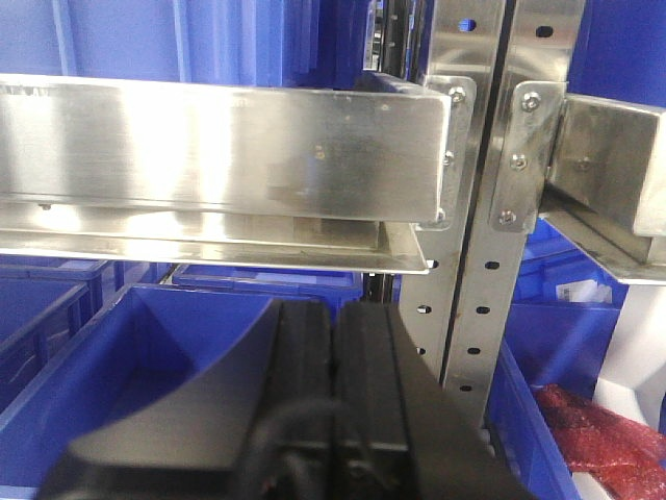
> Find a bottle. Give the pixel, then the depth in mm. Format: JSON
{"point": null, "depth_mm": null}
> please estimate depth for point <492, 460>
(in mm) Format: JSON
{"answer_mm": 68}
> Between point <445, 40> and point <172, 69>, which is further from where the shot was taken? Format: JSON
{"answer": "point <445, 40>"}
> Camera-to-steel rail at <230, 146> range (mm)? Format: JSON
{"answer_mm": 268}
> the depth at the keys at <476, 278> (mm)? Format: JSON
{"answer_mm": null}
